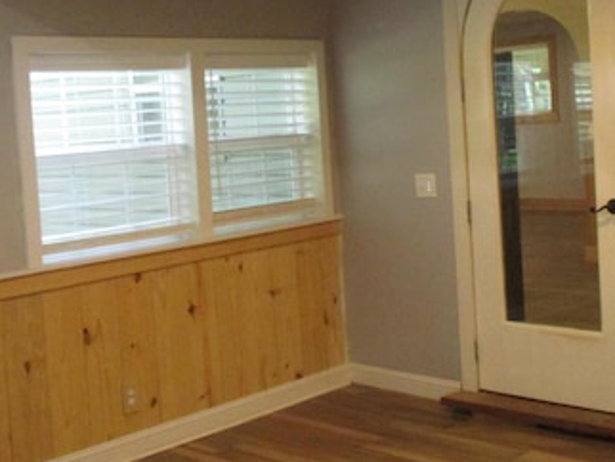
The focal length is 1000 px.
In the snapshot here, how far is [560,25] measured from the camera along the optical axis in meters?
4.26

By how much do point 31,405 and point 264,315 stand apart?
50.3 inches

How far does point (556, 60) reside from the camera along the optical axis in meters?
4.28

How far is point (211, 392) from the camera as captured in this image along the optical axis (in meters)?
4.67

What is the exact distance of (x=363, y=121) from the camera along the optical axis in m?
5.10

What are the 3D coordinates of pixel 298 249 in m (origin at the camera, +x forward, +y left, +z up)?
(5.06, 0.04, -0.09)

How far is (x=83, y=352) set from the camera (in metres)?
4.19

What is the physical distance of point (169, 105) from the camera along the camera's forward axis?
455 centimetres

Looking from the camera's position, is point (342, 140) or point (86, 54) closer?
point (86, 54)

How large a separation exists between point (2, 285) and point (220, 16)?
5.43 feet

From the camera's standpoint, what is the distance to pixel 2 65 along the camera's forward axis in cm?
394

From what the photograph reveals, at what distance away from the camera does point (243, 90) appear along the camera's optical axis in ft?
16.0

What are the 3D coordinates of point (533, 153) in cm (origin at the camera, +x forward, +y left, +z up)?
(443, -101, 35)

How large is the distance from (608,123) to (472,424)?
4.82 feet

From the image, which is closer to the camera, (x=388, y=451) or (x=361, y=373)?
(x=388, y=451)

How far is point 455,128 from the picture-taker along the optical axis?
4.67 metres

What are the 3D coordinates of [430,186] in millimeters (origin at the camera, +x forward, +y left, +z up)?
(4832, -598, 219)

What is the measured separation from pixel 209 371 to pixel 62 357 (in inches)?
30.7

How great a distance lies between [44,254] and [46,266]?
0.20ft

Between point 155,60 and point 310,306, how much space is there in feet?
4.93

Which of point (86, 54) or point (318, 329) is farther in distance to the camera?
point (318, 329)
